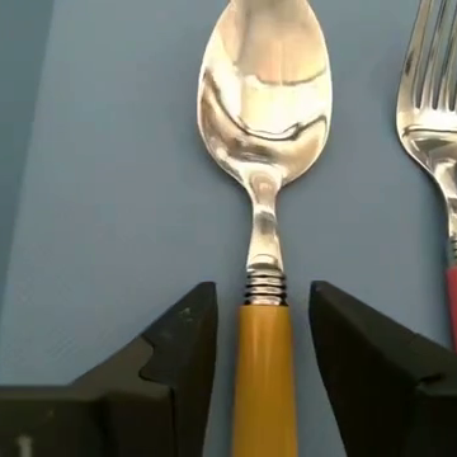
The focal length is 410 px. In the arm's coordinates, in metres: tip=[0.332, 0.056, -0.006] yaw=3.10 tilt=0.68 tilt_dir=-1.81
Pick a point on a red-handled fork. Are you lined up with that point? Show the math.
Red-handled fork: at (452, 165)
Where the gripper would land if it went straight down: (256, 306)
Error right in the picture ≈ 0.067 m
Error up in the picture ≈ 0.047 m
Picture right, in the arm's axes = (cos(yaw), sin(yaw)) = (cos(3.10), sin(3.10)) = (-0.999, 0.042)
Picture up, in the arm's axes = (-sin(yaw), cos(yaw)) = (-0.042, -0.999)
Move = error right × picture right + error up × picture up = 0.067 × (-0.999, 0.042) + 0.047 × (-0.042, -0.999) = (-0.069, -0.044) m
Goal = tip + move = (0.332, 0.056) + (-0.069, -0.044) = (0.263, 0.012) m
Distance to move = √((-0.069)² + (-0.044)²) = 0.082 m
Lined up (within 0.02 m)? 0.082 ≥ 0.02, so no
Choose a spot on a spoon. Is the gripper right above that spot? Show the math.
Spoon: at (264, 88)
Where the gripper would land if it went straight down: (256, 306)
Error right in the picture ≈ 0.003 m
Error up in the picture ≈ 0.065 m
Picture right, in the arm's axes = (cos(yaw), sin(yaw)) = (cos(3.10), sin(3.10)) = (-0.999, 0.042)
Picture up, in the arm's axes = (-sin(yaw), cos(yaw)) = (-0.042, -0.999)
Move = error right × picture right + error up × picture up = 0.003 × (-0.999, 0.042) + 0.065 × (-0.042, -0.999) = (-0.006, -0.065) m
Goal = tip + move = (0.332, 0.056) + (-0.006, -0.065) = (0.326, -0.009) m
Distance to move = √((-0.006)² + (-0.065)²) = 0.065 m
Lined up (within 0.02 m)? 0.065 ≥ 0.02, so no
